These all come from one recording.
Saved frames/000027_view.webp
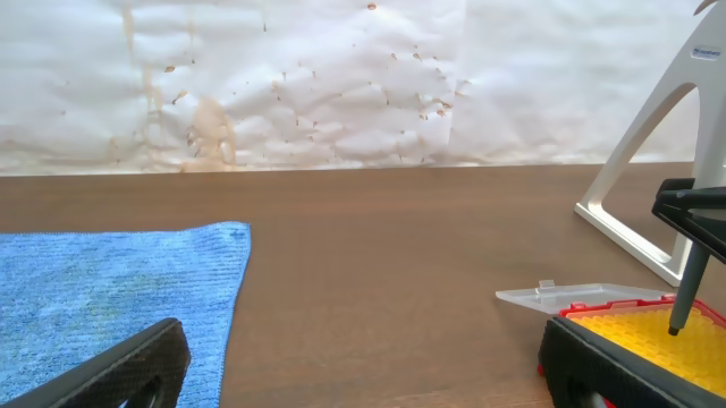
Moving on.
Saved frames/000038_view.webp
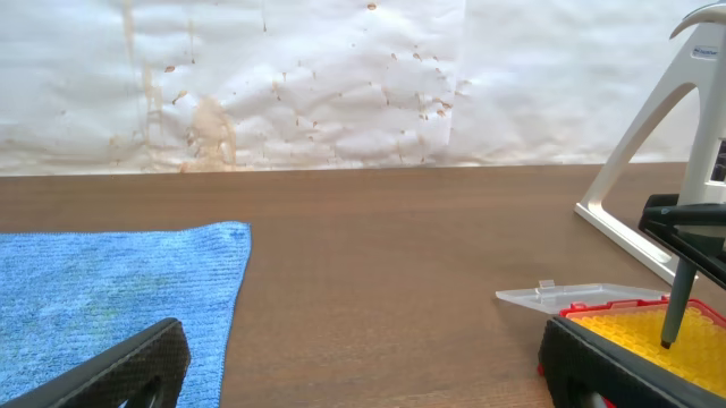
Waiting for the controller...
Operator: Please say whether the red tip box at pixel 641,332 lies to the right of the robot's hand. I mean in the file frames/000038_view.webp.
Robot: yes
